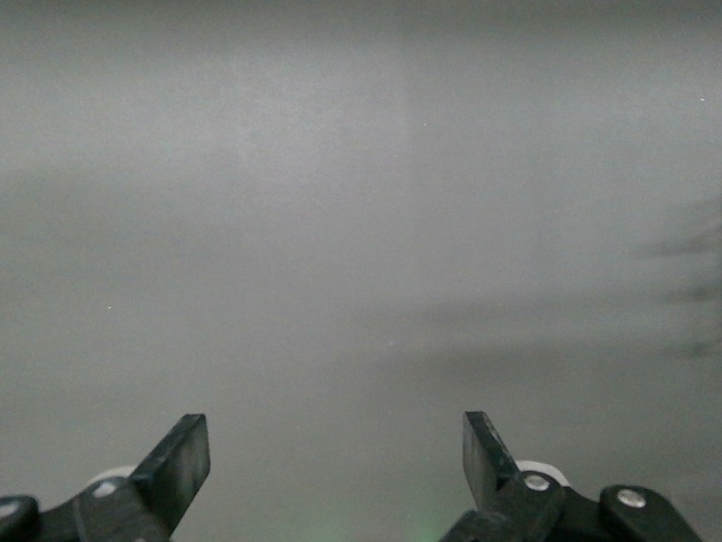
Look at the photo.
[request] Looking at this photo, what's the depth of the surface at (698, 289)? In cm, please.
[reply] about 58.4 cm
[request] Camera-to-surface at (558, 383) range? In cm, please.
[reply] about 60.9 cm
[request] Looking at this photo, what's the depth of the surface at (341, 370)? In cm, please.
[reply] about 60.9 cm
[request] What's the spatial distance between the surface at (698, 289) and the surface at (558, 383)? In cm, please.
[reply] about 22.3 cm
[request] depth of the surface at (188, 381)
In cm, please.
[reply] about 61.5 cm
